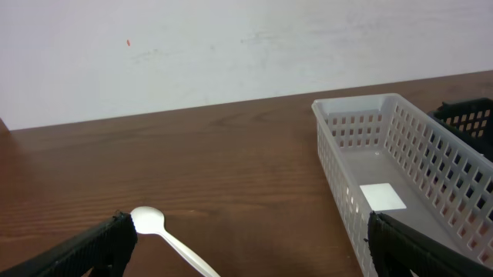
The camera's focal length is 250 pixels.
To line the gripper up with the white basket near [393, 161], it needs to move 213 mm to the right.
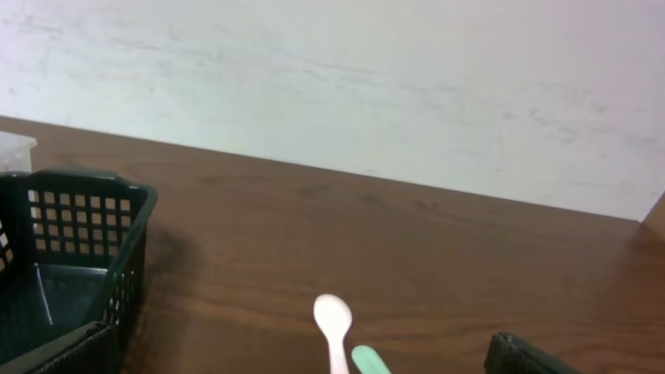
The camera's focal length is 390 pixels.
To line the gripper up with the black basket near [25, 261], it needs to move 237 mm to the left.
